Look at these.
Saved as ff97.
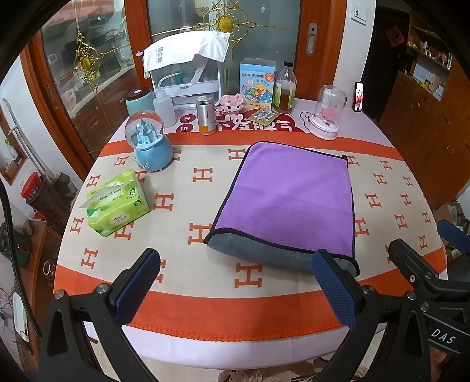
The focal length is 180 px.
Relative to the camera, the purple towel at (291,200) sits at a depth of 15 in.
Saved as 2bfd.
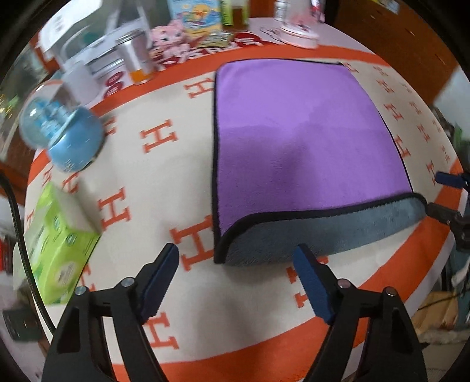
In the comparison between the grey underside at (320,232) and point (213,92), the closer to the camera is the grey underside at (320,232).
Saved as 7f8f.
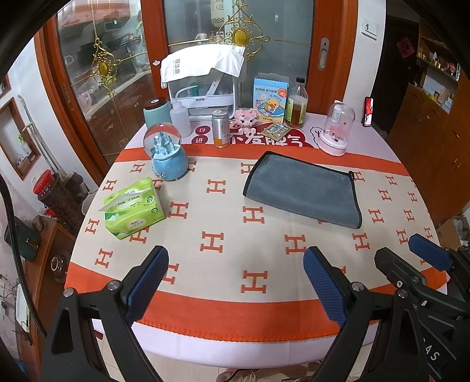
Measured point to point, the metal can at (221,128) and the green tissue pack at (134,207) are 13 in apart.
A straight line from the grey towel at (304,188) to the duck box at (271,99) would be 15 in long.
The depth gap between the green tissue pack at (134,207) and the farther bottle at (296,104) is 8 in.
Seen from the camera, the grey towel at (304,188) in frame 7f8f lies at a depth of 17 in.
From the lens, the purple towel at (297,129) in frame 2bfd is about 8 in away.
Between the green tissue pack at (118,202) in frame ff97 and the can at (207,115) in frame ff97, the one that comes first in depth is the green tissue pack.
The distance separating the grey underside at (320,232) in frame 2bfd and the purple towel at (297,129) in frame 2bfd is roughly 5 in.
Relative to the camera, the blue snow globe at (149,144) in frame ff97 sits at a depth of 15 in.
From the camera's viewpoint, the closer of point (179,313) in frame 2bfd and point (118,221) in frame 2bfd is point (179,313) in frame 2bfd.
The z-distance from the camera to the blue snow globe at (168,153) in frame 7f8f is 17 in.
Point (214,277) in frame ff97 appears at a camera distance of 11 in.
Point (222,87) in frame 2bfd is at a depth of 9 in.
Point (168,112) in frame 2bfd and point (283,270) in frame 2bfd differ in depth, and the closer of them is point (283,270) in frame 2bfd.
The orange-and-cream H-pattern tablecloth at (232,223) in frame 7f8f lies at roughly 15 in from the camera.
